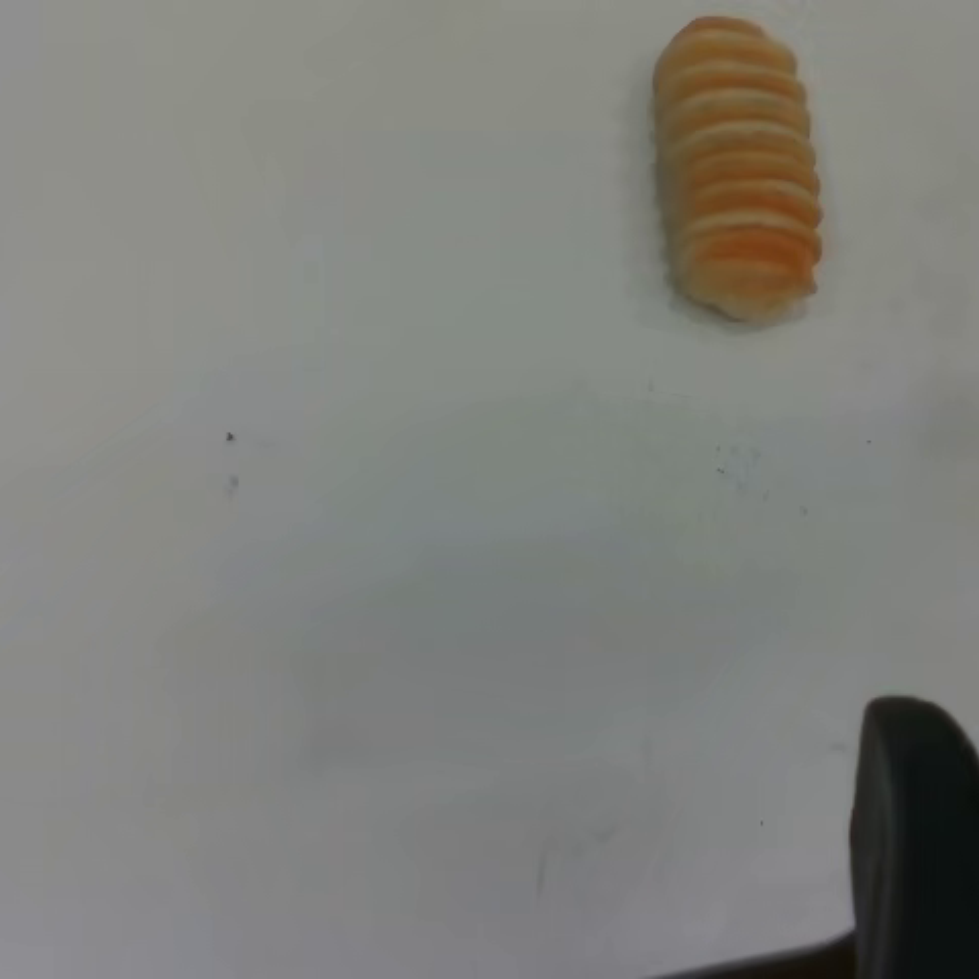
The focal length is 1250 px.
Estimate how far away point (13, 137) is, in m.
0.564
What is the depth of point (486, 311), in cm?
51.9
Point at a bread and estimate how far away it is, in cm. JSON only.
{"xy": [739, 184], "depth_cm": 49.6}
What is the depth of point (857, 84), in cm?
57.6
